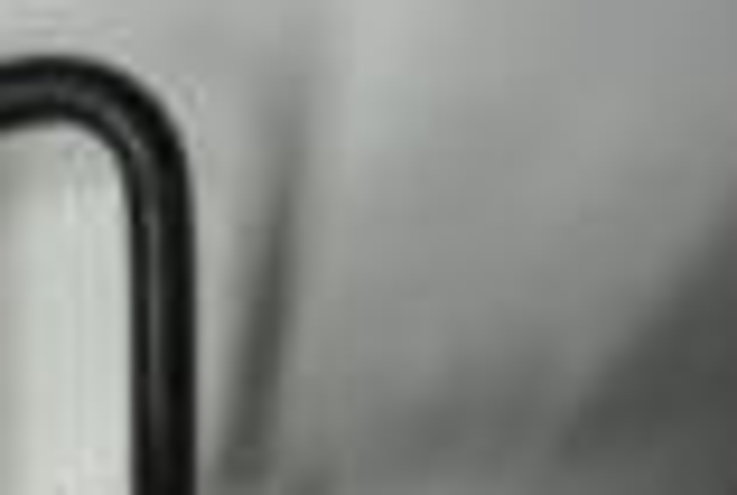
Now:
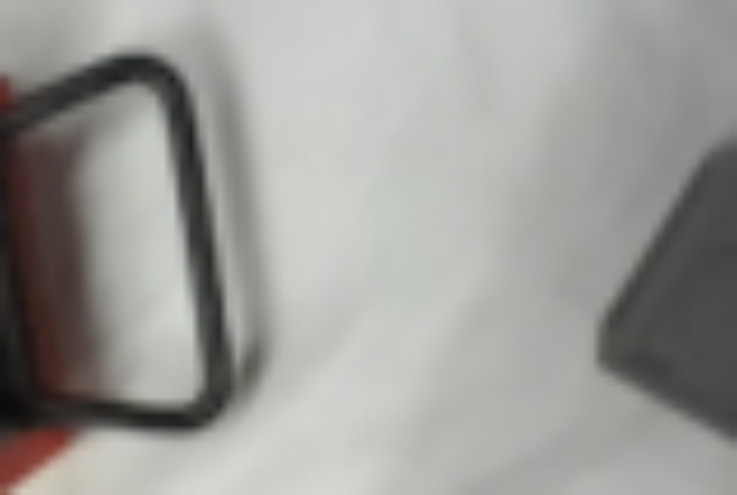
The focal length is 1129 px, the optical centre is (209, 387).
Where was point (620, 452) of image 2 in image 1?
out of view
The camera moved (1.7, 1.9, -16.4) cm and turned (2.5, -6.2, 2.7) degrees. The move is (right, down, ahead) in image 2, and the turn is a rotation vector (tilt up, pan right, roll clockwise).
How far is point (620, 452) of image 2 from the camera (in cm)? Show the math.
In image 1: out of view, so can't triangulate
Depth by eye ≈ 31.0 cm
